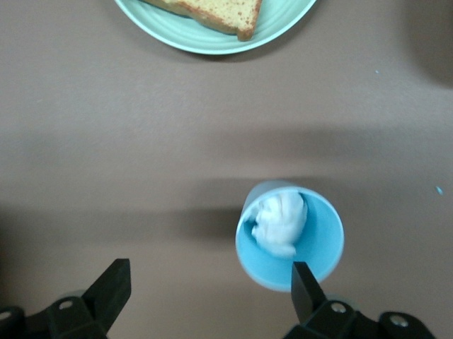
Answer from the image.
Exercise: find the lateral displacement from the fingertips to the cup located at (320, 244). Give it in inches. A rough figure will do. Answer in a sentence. The side offset from the fingertips to the cup located at (320, 244) works out to 3 inches right.
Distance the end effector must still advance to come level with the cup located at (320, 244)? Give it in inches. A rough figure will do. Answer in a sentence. Ignoring sideways offset, the cup located at (320, 244) is ahead of the fingertips along the tool axis by 2 inches.
